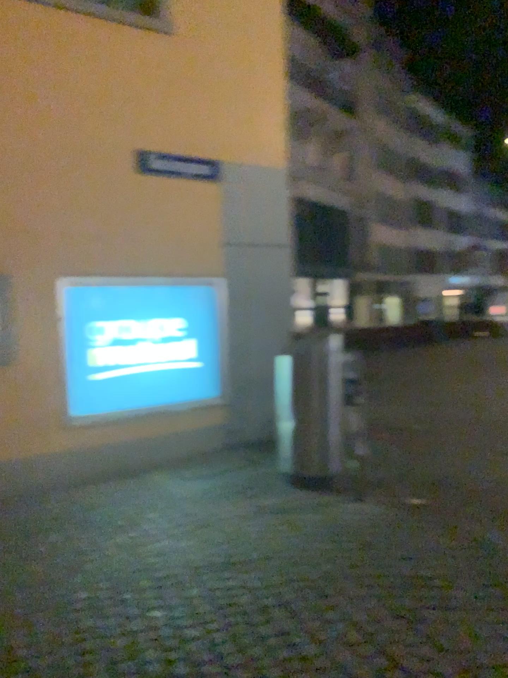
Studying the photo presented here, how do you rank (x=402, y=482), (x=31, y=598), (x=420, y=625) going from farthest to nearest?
(x=402, y=482) → (x=31, y=598) → (x=420, y=625)

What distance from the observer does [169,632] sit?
267 cm

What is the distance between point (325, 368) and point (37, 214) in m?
2.65

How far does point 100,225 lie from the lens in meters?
5.00

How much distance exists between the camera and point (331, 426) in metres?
4.67

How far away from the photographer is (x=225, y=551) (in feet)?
11.4

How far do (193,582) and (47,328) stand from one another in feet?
8.33

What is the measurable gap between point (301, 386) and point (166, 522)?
145cm

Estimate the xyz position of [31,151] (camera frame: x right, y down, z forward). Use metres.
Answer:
(-1.81, -1.48, 4.69)

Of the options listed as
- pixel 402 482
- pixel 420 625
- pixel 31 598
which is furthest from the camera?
pixel 402 482

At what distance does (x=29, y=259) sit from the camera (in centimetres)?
462

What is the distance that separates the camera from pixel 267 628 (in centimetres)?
268

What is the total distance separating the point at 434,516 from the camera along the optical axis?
3.94 metres

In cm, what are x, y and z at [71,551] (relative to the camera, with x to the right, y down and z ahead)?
(-113, 136, 356)

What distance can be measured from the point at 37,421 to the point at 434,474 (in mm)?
3317

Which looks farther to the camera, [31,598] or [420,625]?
[31,598]

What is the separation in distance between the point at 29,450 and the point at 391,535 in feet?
9.64

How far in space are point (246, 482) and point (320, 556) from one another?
144cm

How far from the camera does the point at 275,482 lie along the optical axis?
4.72 m

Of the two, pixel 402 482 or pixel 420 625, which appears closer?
pixel 420 625

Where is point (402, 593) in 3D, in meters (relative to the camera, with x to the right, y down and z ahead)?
(0.76, 1.34, 2.93)

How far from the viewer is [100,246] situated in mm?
4973
